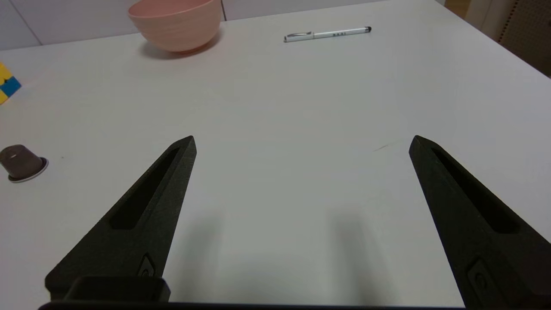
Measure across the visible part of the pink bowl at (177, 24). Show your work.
Real size ≈ 12.9 cm
Edges: (135, 26), (219, 26)
Apparent size = 219 − 135 = 84 px
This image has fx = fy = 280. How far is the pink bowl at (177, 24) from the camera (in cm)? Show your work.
Depth = focal length × real size / apparent size = 280 × 12.9 / 84 = 43.0 cm
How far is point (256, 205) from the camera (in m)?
0.233
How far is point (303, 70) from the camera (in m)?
0.392
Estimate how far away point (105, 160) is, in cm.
29.6
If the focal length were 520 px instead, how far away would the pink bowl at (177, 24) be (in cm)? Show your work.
Depth = focal length × real size / apparent size = 520 × 12.9 / 84 = 79.9 cm
